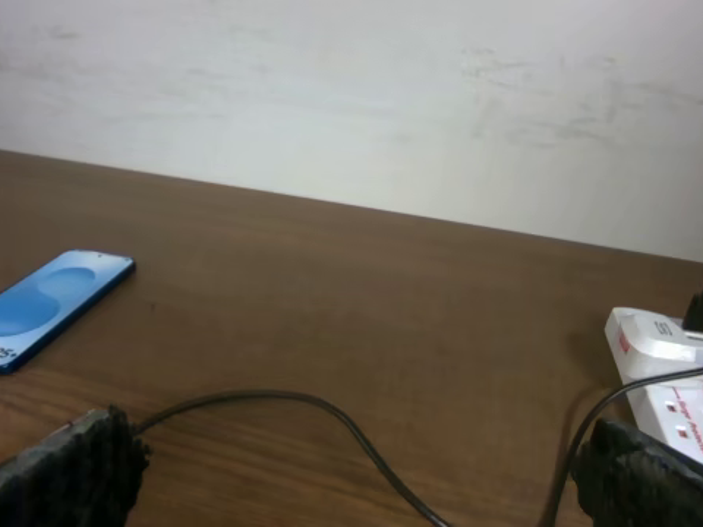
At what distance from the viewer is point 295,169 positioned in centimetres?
64.0

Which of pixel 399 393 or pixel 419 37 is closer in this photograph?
pixel 399 393

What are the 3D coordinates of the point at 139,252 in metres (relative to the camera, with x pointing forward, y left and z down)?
(0.494, 0.217, -0.011)

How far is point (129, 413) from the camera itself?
312 millimetres

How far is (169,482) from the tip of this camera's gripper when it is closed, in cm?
22.4

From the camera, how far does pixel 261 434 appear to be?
0.305m

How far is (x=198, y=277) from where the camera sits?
0.460 metres

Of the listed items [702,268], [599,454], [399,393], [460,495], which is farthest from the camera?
[702,268]

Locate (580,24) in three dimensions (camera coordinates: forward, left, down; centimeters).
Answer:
(48.5, -23.9, -25.0)

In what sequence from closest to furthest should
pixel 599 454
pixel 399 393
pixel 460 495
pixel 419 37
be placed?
1. pixel 599 454
2. pixel 460 495
3. pixel 399 393
4. pixel 419 37

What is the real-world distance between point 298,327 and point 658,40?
1.525 ft

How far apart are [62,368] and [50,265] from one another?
0.142 m

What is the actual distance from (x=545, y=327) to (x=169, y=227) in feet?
1.365

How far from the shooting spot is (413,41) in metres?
0.530

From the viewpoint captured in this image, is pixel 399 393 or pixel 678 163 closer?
pixel 399 393

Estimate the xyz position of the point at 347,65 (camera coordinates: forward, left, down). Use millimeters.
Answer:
(559, 4, -234)

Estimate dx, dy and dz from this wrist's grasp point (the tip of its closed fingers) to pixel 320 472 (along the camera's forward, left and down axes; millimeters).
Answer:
(189, 21, 90)

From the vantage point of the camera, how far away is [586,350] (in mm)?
404

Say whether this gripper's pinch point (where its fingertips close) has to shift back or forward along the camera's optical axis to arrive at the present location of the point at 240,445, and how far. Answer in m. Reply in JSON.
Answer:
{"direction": "forward", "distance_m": 0.201}

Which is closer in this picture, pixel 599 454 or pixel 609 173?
pixel 599 454

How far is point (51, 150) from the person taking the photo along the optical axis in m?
0.712

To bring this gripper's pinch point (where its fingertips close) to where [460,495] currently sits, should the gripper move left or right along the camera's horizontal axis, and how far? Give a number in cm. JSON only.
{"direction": "right", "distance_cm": 6.2}

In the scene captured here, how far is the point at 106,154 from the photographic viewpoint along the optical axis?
2.281 ft

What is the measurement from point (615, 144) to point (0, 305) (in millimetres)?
627

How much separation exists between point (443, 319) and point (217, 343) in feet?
0.644

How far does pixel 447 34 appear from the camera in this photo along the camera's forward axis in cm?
51.9

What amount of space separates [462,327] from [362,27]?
0.355 metres
